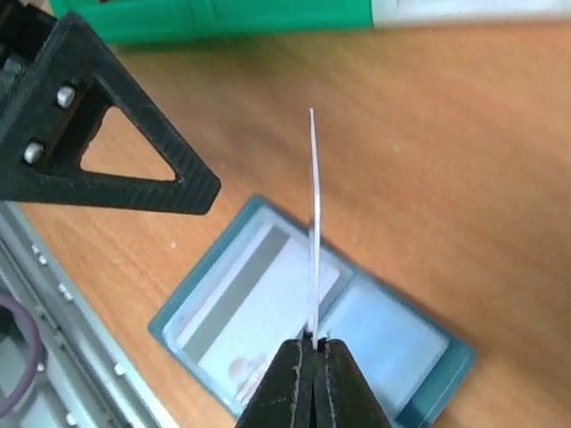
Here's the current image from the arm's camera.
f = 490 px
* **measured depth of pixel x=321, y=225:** 28.5 centimeters
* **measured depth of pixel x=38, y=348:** 31.8 centimeters
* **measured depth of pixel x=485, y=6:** 26.4 centimeters
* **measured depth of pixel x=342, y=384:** 7.2 centimeters
